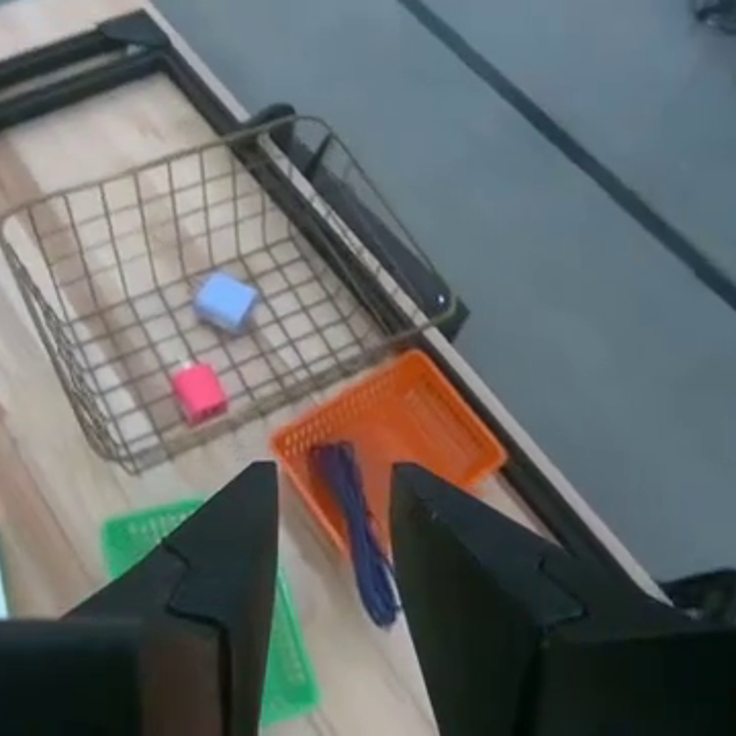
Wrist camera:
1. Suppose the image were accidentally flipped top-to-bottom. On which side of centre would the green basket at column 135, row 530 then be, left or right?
left
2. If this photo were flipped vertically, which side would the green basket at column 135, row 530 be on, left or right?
left
